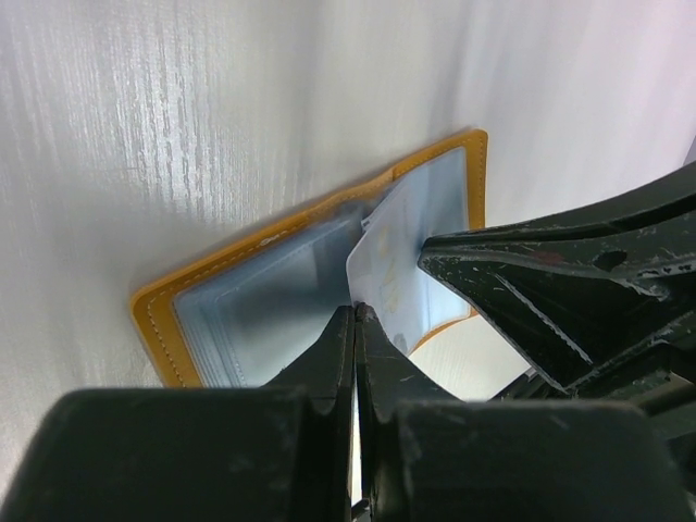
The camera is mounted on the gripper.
camera range to the spot at pixel (x=573, y=482) - 30 mm
camera range to the spot at pixel (x=621, y=60) - 277 mm
the spot at pixel (x=407, y=166) z distance from camera - 167 mm
